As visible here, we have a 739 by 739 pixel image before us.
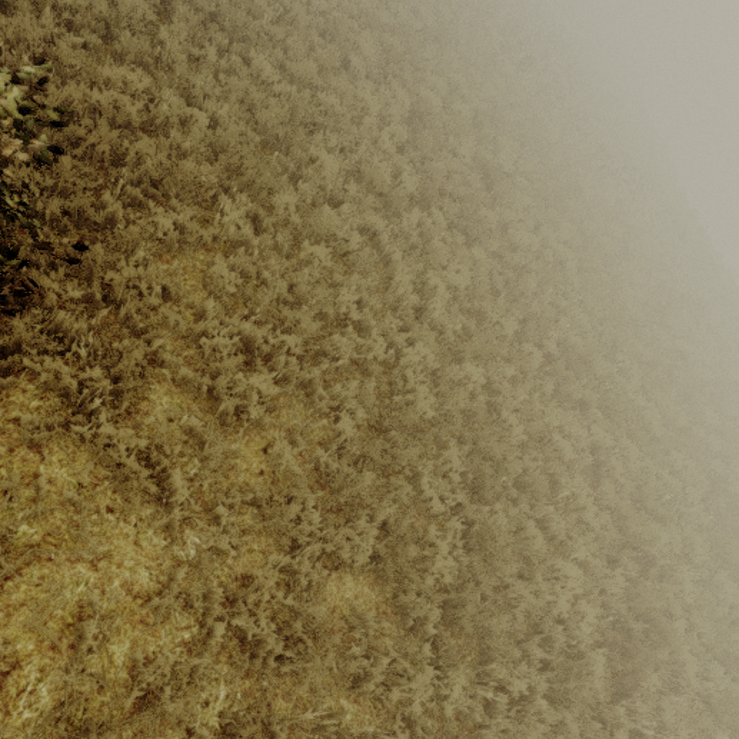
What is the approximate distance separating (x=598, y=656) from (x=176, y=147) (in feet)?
29.1

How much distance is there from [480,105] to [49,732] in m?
16.7

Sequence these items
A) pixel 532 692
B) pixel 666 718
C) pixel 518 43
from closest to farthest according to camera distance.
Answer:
pixel 532 692
pixel 666 718
pixel 518 43

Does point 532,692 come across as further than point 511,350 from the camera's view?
No

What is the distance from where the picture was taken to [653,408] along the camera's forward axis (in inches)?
469

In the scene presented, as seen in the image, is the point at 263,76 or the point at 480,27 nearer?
the point at 263,76

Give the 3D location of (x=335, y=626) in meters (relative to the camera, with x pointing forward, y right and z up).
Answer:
(4.39, -0.34, -2.49)

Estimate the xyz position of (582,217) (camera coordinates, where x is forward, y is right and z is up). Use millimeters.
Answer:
(16057, 7181, 5145)

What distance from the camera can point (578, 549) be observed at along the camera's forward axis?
25.5ft

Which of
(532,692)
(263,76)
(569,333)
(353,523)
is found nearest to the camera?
(353,523)

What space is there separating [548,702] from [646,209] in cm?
2429

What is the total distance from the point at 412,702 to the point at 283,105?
8696 millimetres

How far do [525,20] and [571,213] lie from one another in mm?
20631

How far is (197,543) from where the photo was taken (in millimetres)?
4060

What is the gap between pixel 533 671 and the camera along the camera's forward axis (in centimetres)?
576

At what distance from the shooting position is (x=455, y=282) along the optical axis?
27.8 feet

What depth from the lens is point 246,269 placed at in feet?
18.9

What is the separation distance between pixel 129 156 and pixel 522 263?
29.4ft

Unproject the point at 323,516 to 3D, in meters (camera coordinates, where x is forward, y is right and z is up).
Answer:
(5.02, -0.52, -1.63)

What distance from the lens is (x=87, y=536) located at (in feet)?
11.7

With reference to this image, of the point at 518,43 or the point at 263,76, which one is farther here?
the point at 518,43

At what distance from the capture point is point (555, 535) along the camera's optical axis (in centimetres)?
746

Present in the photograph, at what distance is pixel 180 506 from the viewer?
3852 mm
